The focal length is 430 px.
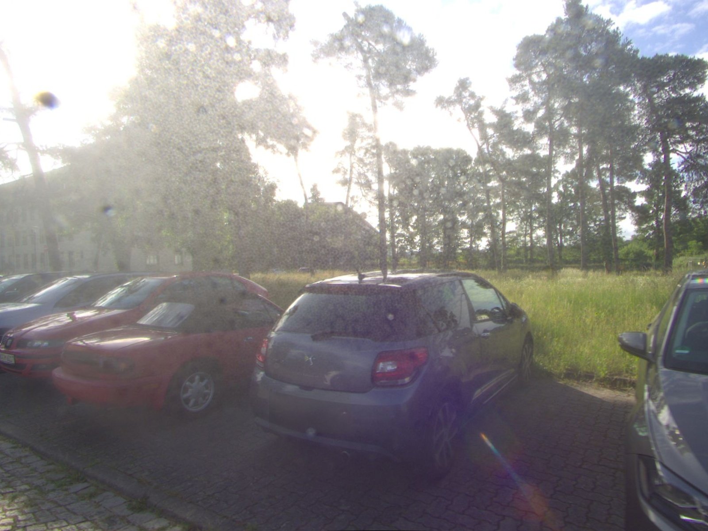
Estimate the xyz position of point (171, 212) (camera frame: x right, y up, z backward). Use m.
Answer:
(-5.87, 1.63, -14.42)

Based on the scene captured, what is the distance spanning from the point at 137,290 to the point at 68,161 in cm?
938

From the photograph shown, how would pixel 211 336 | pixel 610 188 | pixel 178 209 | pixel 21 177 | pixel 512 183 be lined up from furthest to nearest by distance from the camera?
pixel 512 183 > pixel 610 188 > pixel 21 177 > pixel 178 209 > pixel 211 336

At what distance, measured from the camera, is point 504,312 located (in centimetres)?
451

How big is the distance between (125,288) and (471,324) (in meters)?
5.80

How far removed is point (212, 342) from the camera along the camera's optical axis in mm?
4677

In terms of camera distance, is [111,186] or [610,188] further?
[610,188]

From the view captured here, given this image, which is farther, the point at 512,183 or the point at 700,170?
the point at 512,183

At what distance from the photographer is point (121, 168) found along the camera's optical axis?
45.4 ft

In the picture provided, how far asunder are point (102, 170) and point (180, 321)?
10.2 m

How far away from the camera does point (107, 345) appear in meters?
4.26

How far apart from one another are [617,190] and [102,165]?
47079mm

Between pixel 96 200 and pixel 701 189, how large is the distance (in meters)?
43.0

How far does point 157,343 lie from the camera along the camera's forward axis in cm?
431

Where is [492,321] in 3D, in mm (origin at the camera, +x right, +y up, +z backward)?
(1334, -512, -4095)

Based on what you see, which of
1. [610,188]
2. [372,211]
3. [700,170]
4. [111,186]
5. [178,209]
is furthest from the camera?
[372,211]

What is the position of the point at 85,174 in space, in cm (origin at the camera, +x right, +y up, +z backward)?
(-921, 301, -1552)

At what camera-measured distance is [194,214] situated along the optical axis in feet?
50.3

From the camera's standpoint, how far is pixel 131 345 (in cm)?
425

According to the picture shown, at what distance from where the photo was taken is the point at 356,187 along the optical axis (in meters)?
62.5

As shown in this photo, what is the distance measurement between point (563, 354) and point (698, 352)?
10.1 ft

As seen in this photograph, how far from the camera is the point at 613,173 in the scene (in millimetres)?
38938

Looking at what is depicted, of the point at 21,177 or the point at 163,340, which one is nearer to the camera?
the point at 163,340
